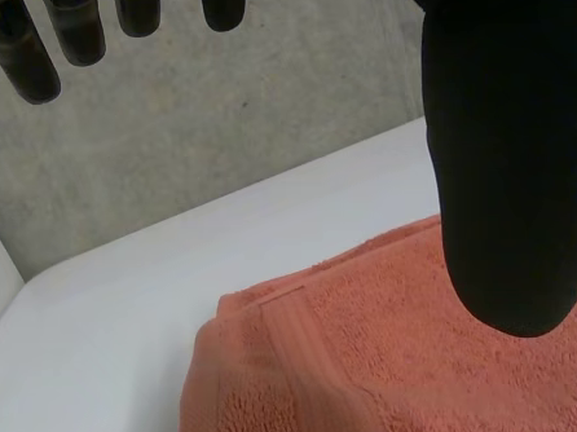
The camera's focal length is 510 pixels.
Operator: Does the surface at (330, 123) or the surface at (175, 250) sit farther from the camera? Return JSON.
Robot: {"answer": "surface at (330, 123)"}
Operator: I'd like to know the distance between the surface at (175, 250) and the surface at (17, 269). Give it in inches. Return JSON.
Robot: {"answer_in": 10.4}
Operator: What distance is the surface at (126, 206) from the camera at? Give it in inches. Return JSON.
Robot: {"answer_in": 25.6}
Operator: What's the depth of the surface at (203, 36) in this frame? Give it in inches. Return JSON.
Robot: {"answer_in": 24.1}
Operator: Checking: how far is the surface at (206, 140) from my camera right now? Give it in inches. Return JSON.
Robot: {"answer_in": 25.5}
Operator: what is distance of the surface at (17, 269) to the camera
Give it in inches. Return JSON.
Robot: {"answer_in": 25.3}
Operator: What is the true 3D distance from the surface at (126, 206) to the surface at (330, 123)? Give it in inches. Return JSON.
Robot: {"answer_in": 11.4}
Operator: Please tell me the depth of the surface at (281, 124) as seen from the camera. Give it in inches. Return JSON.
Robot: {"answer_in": 26.1}
